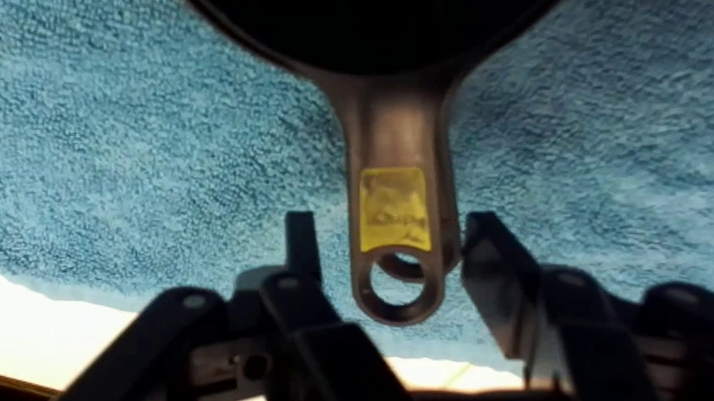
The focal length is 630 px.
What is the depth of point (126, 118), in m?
0.191
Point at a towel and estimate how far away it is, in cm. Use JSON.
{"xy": [126, 146], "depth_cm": 19.8}
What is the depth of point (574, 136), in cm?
18.3
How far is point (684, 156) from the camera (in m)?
0.184
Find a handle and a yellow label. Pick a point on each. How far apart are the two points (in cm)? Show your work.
Handle: pixel (390, 110), depth ~ 14.0 cm
Yellow label: pixel (394, 223), depth ~ 15.0 cm
Offset in the image plane ~ 2.6 cm
Depth offset = 15.0 - 14.0 = 1.0 cm
Distance = sqrt(offset in the image plane**2 + depth offset**2) = sqrt(2.6**2 + 1.0**2) = 2.8 cm
